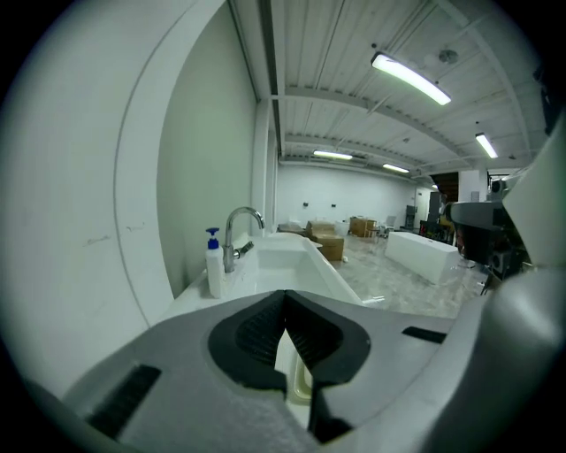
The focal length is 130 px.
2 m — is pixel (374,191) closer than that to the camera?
no
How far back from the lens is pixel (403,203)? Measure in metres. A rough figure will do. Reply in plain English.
The depth is 4.7 m.
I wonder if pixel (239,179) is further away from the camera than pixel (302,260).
yes
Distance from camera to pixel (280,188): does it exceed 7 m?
no
